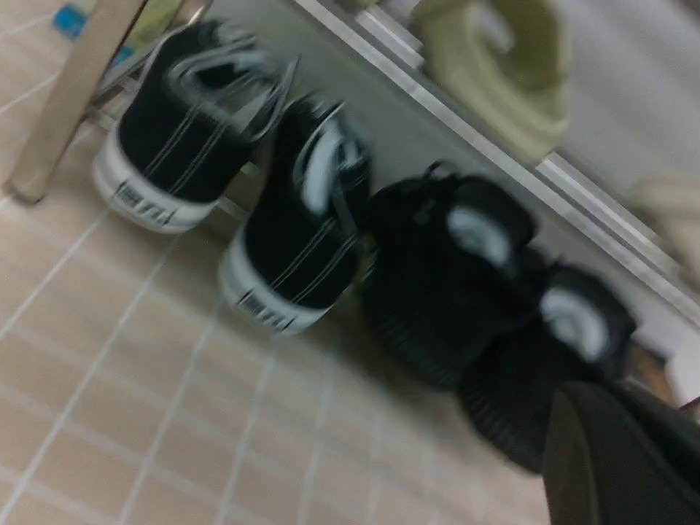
- How far from the camera would you say the spot at pixel 541,158 is (millimetres)? No need to be exact.
- About 402 millimeters.
- Locate a chrome leg with one point.
- 67,102
